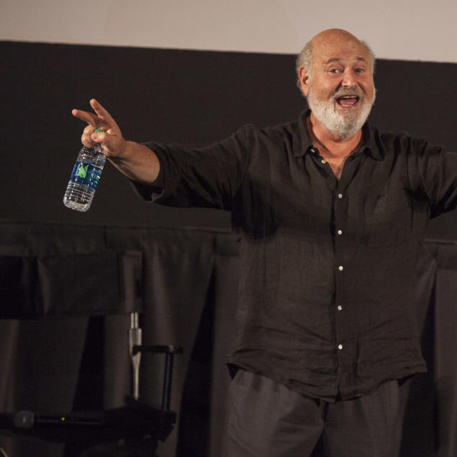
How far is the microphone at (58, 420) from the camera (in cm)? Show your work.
Edges: (12, 420), (103, 420)
Actual span across the line of sight: about 20.3 cm
Span in the image = 103 - 12 = 91 px
Focal length: about 2940 px
Depth = focal length * actual span / span in the image = 2940 * 20.3 / 91 = 655.8 cm
